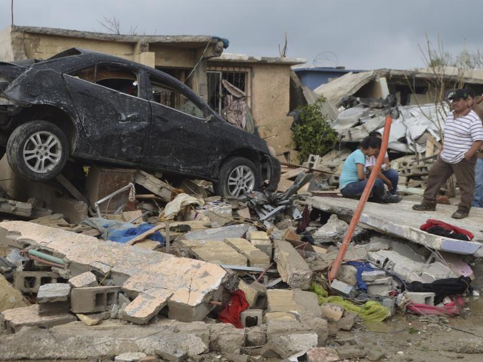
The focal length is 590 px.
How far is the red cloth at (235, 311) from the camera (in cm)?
494.5
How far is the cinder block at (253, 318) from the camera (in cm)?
488.3
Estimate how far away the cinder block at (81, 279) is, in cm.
486.7
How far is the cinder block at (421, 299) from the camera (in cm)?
562.9
